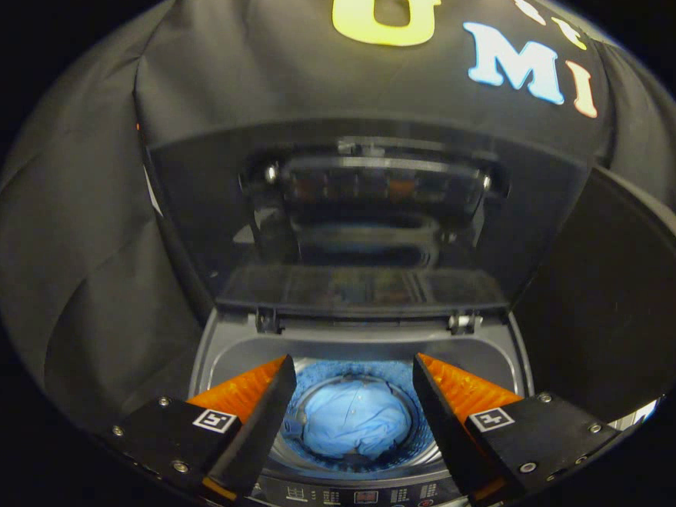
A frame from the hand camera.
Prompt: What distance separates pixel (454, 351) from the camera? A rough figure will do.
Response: around 0.26 m

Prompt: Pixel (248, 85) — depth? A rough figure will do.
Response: around 0.43 m

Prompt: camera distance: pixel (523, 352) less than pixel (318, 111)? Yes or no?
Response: yes

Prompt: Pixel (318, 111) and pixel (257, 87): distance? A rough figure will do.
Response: around 0.17 m

